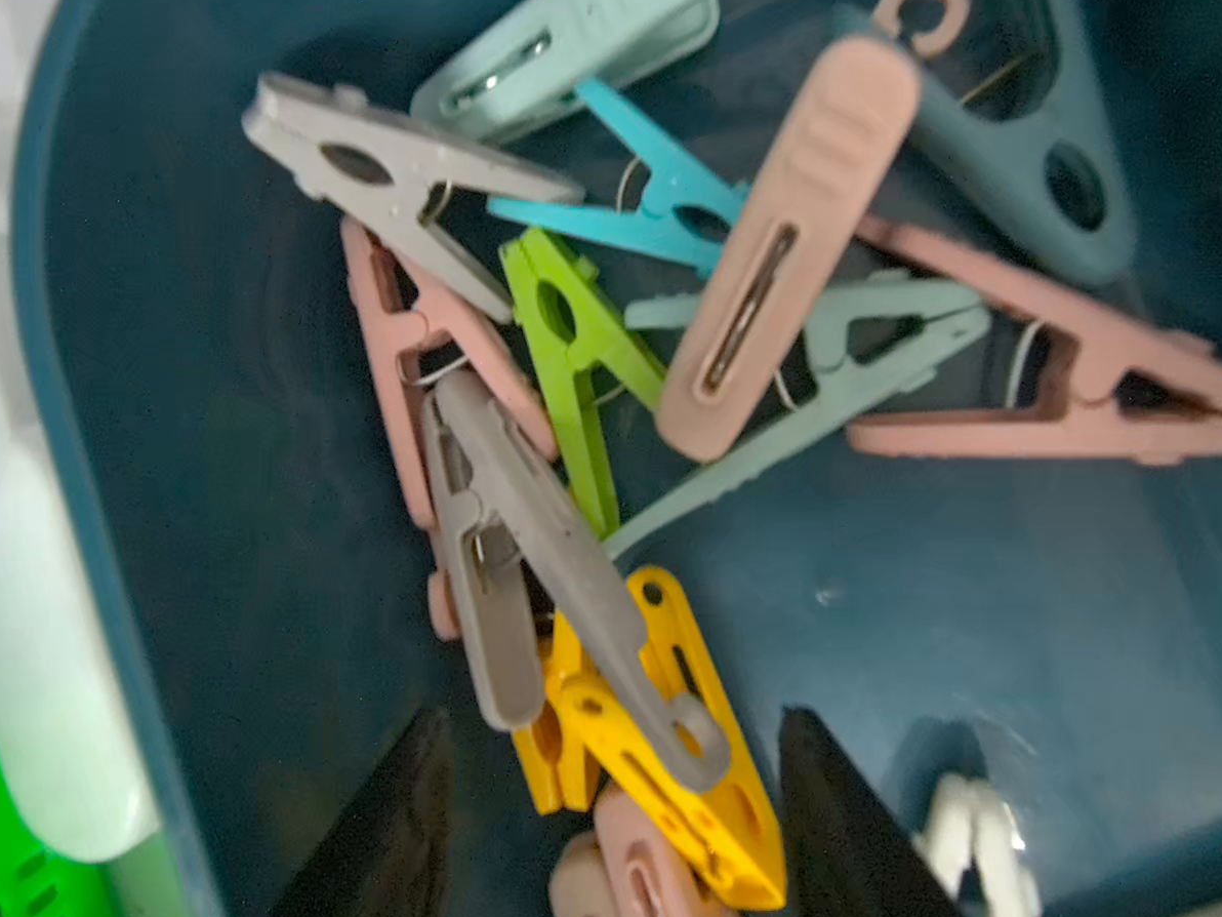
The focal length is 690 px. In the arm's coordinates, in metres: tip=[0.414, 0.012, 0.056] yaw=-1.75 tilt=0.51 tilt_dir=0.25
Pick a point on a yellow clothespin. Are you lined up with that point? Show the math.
Yellow clothespin: at (746, 845)
Spot straight below the gripper: (629, 725)
Gap right in the picture ≈ 0.016 m
Gap up in the picture ≈ -0.023 m
Picture right, in the arm's axes = (cos(yaw), sin(yaw)) = (cos(-1.75), sin(-1.75)) = (-0.178, -0.984)
Picture up, in the arm's axes = (-sin(yaw), cos(yaw)) = (0.984, -0.178)
Move = gap right × picture right + gap up × picture up = 0.016 × (-0.178, -0.984) + (-0.023) × (0.984, -0.178) = (-0.025, -0.012) m
Goal = tip + move = (0.414, 0.012) + (-0.025, -0.012) = (0.389, 0.000) m
Distance to move = √((-0.025)² + (-0.012)²) = 0.028 m
Lined up (within 0.02 m)? 0.028 ≥ 0.02, so no
